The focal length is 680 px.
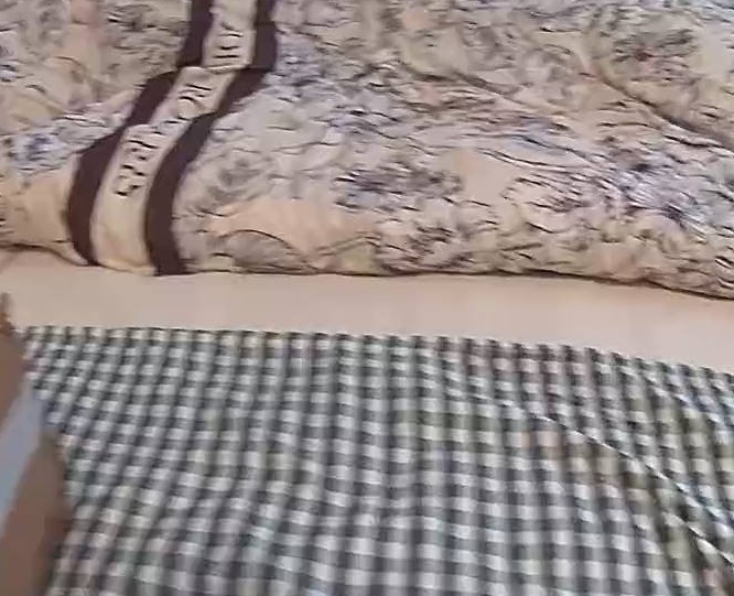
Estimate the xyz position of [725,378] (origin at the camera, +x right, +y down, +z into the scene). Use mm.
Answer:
(273, 48, 464)

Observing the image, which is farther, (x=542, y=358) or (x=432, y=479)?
(x=542, y=358)

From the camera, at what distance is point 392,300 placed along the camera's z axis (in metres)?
0.58

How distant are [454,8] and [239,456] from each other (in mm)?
698

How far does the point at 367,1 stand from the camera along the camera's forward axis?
93.7 cm

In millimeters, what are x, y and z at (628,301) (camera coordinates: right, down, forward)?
(234, -5, 581)

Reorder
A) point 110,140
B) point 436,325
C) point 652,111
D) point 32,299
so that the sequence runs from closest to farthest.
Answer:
point 436,325
point 32,299
point 110,140
point 652,111

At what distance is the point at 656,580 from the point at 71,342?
0.46 metres

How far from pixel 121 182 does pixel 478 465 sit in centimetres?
44.2

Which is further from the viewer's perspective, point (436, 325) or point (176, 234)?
point (176, 234)

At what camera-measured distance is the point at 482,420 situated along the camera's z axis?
0.44 metres

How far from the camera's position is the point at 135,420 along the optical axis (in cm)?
44.3

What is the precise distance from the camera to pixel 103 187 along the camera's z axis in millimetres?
633

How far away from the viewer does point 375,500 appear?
15.07 inches

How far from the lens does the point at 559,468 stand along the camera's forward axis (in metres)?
0.41

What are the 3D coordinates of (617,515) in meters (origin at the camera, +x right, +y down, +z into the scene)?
(0.152, 0.122, 0.372)

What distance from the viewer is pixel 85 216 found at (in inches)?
24.66

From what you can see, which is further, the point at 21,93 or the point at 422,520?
the point at 21,93

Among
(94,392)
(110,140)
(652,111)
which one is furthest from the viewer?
(652,111)

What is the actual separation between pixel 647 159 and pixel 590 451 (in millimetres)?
365

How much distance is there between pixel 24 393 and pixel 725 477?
0.42m

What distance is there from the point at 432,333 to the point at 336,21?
0.58 meters

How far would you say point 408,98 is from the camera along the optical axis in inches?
31.66
